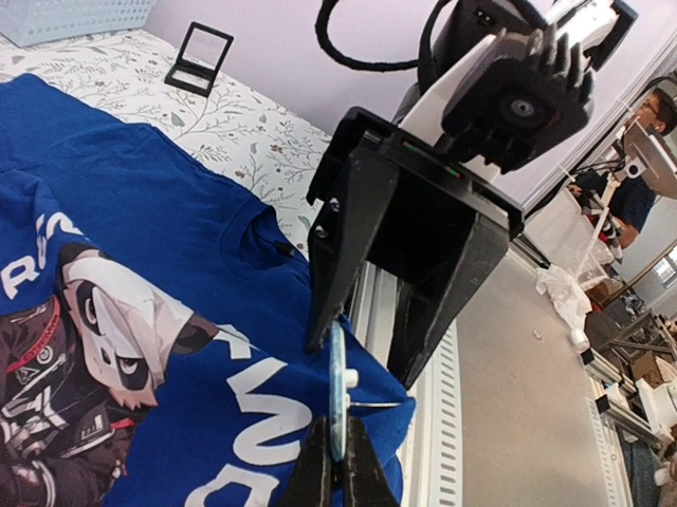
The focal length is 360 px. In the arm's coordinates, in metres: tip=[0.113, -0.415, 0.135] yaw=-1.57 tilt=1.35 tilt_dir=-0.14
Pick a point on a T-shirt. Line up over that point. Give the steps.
T-shirt: at (219, 443)
Where the gripper would land: (216, 488)
Offset right in the image ≈ -0.021 m
Offset up in the image ≈ 0.004 m
Image right, in the arm's axes = (cos(yaw), sin(yaw)) = (cos(-1.57), sin(-1.57)) = (0.001, -1.000)
Image up, in the arm's axes = (-sin(yaw), cos(yaw)) = (1.000, 0.001)
Move = offset right · image right + offset up · image up = -0.021 · (0.001, -1.000) + 0.004 · (1.000, 0.001) = (0.004, 0.021) m
Goal = tip + move = (0.113, -0.415) + (0.004, 0.021) = (0.117, -0.394) m
Distance to move = √(0.004² + 0.021²) = 0.021 m
Lined up already (within 0.02 m)? 0.021 ≥ 0.02, so no
